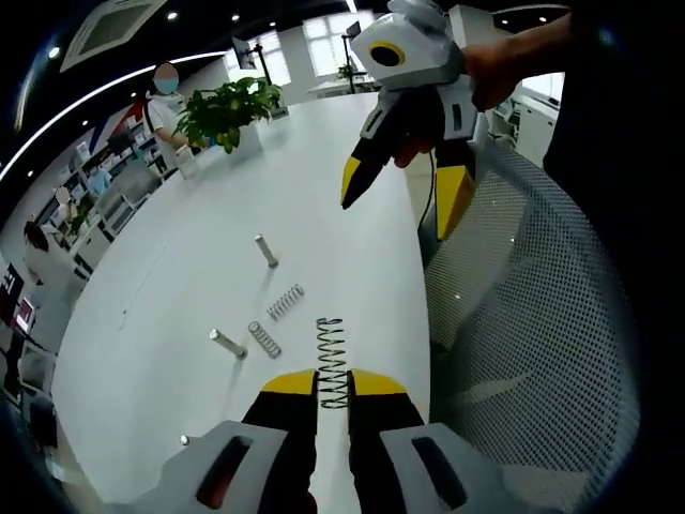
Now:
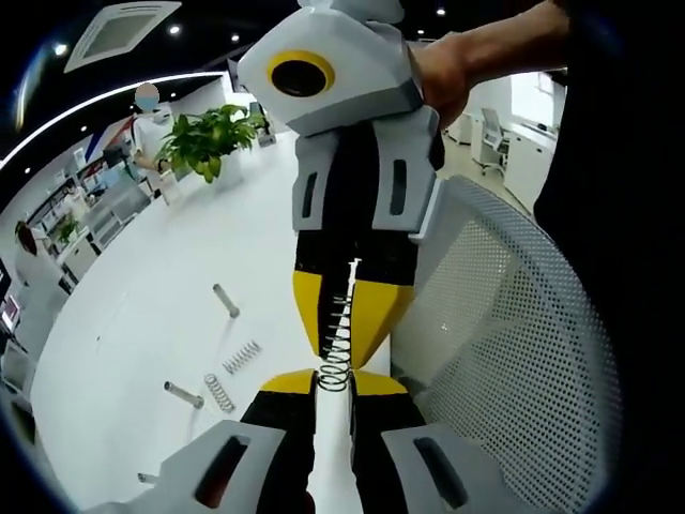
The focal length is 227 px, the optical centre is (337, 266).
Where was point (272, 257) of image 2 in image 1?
[305, 213]
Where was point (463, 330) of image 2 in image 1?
[489, 269]
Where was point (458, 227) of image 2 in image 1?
[480, 178]
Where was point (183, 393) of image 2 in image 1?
[228, 342]
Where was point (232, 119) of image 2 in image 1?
[249, 91]
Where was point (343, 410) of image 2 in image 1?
[387, 343]
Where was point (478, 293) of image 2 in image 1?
[501, 235]
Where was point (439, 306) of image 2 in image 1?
[466, 250]
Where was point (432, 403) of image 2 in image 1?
[464, 339]
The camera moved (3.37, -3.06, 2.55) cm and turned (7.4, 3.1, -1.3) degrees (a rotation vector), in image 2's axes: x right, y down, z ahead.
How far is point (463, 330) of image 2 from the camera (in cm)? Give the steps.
In image 1: (489, 269)
Lens distortion: too large to triangulate
Estimated depth ≈ 20.8 cm
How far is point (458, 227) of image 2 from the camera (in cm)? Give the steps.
In image 1: (480, 178)
Lens distortion: too large to triangulate
Estimated depth ≈ 20.7 cm
